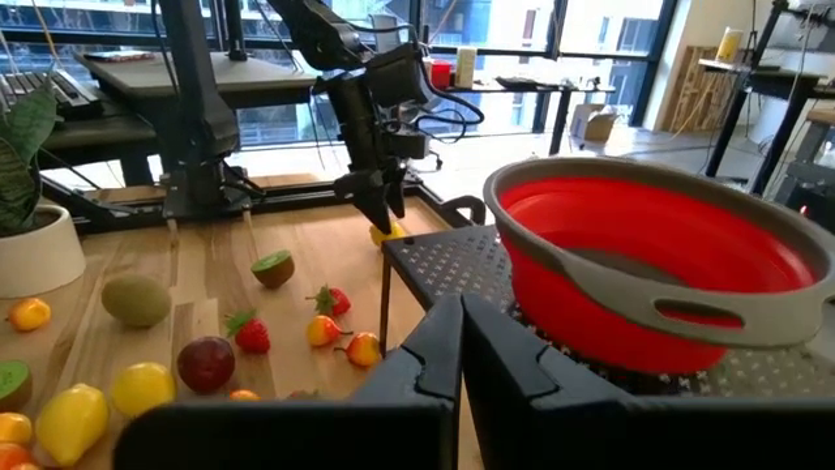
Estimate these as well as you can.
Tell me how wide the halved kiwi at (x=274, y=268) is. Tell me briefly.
4.4 cm, roughly.
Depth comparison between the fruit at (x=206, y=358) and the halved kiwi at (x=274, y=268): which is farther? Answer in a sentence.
The more distant is the halved kiwi.
